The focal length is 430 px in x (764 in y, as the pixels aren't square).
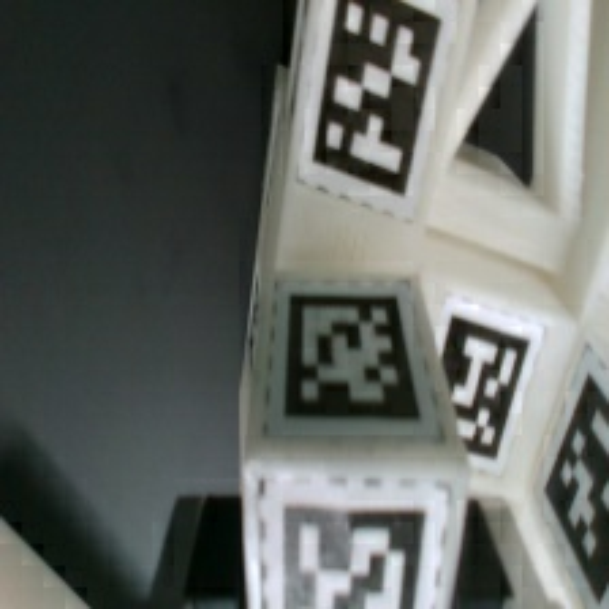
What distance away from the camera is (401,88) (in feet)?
0.268

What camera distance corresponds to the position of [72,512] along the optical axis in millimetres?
224

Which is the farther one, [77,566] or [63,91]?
[77,566]

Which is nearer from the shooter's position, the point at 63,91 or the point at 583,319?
the point at 583,319

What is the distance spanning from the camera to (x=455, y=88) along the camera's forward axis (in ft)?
0.271

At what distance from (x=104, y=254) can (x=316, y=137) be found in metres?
0.142

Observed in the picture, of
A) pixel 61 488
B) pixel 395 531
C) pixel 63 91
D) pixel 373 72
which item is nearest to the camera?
pixel 395 531

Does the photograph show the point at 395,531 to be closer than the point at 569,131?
Yes

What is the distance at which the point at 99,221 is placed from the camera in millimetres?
187

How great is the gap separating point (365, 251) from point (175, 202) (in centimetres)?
12.1

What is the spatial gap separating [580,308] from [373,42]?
2.27 inches

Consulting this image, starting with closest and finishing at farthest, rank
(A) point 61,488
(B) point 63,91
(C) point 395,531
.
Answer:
1. (C) point 395,531
2. (B) point 63,91
3. (A) point 61,488

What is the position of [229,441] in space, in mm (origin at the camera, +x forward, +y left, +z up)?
(220, 41, -41)

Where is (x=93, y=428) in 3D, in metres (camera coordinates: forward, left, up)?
(0.213, 0.106, -0.036)

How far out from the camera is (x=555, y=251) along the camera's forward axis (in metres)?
0.097

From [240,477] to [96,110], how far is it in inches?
4.72

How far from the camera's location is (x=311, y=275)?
0.297ft

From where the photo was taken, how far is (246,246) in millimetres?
195

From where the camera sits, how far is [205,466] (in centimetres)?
22.3

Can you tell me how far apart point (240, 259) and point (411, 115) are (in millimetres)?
124

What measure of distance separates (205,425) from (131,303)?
49mm

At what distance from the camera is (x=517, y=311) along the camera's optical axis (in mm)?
96

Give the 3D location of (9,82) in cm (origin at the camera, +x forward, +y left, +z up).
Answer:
(17.0, 11.9, 4.8)
